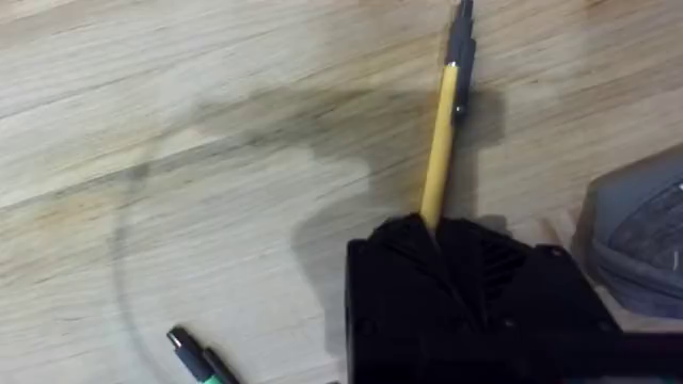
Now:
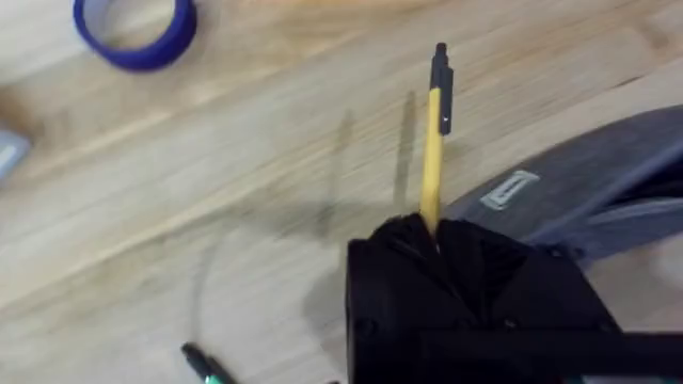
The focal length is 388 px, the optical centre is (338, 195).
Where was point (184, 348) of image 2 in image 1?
[172, 332]
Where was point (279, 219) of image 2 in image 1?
[326, 163]
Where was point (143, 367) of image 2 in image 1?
[113, 348]
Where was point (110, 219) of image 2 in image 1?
[63, 129]
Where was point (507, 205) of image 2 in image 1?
out of view
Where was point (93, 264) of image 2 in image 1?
[38, 195]
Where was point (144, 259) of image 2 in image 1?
[116, 198]
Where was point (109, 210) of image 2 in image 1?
[61, 115]
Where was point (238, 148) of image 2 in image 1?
[271, 38]
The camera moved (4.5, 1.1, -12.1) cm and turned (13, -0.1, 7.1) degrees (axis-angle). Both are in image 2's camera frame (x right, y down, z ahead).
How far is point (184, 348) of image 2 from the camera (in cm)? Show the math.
In image 1: (172, 332)
Lens distortion: small
Corrected for the turn = (172, 332) rotated by (-13, 0.1, -7.1) degrees = (179, 465)
Shift in y = 465 − 348 = 117 px
Pixels from centre = 465 − 195 = 270 px
Depth = (focal length × move down − pixels from centre × move ahead) / shift = (388 × 1.1 − 270 × (-12.1)) / 117 = (426.8 − (-3267)) / 117 = 3693.8 / 117 = 31.6 cm
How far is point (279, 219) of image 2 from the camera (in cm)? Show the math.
In image 1: (326, 163)
Lens distortion: small
Corrected for the turn = (326, 163) rotated by (-13, 0.1, -7.1) degrees = (328, 253)
Shift in x = 328 − 279 = 49 px
Pixels from centre = 328 − 338 = -10 px
Depth = (focal length × move right − pixels from centre × move ahead) / shift = (388 × 4.5 − (-10) × (-12.1)) / 49 = (1746 − 121) / 49 = 1625 / 49 = 33.2 cm
